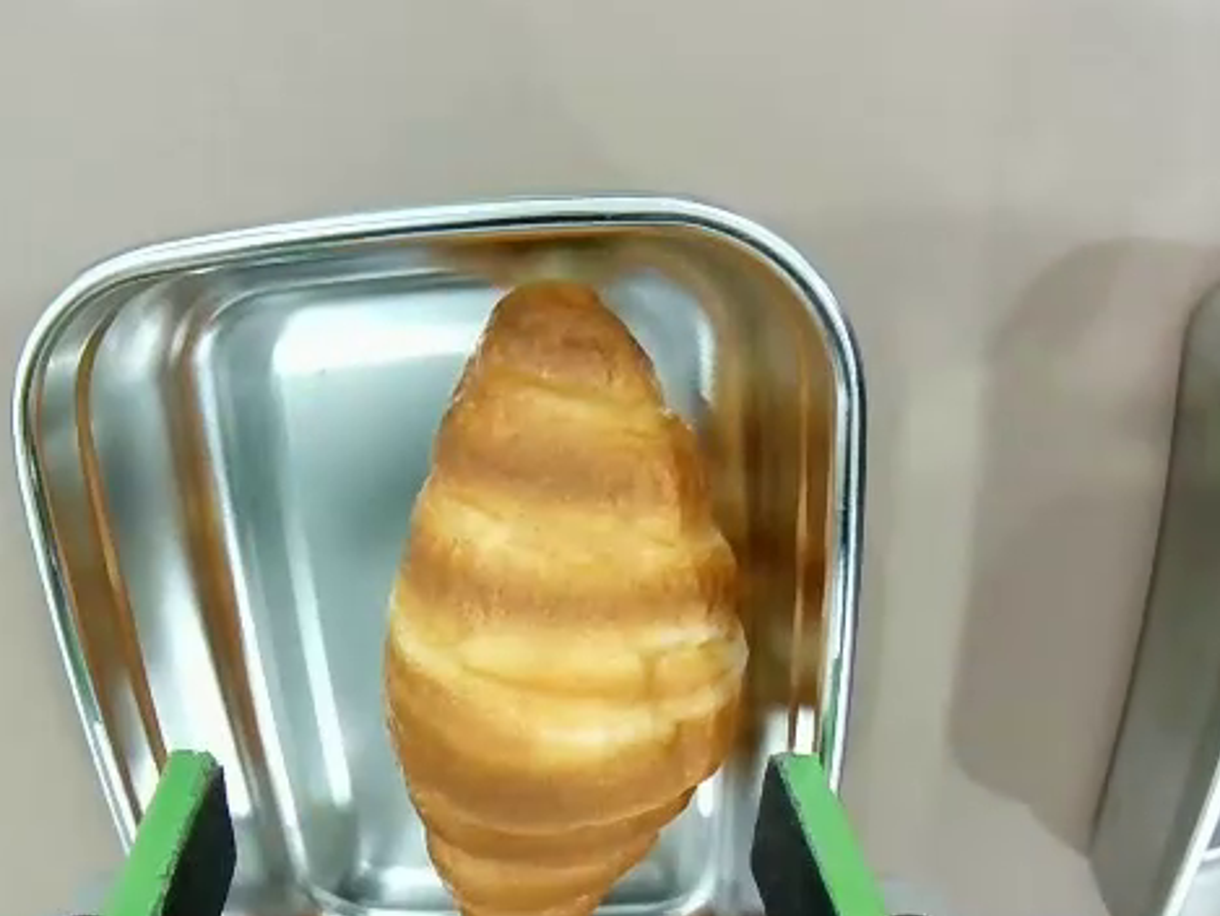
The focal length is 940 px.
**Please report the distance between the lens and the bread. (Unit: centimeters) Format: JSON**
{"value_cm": 15.1}

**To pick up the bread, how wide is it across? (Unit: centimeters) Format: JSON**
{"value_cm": 6.2}

